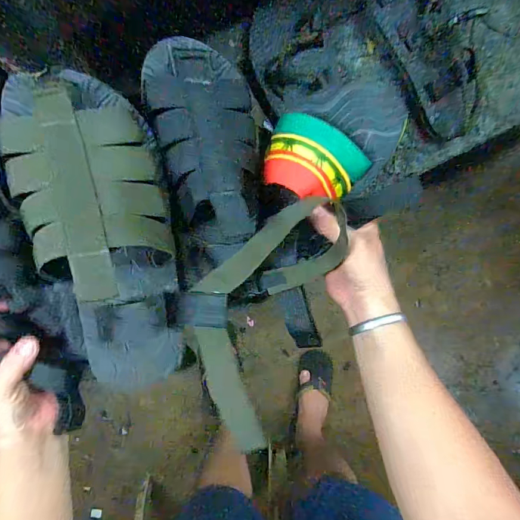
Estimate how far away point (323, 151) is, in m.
0.340
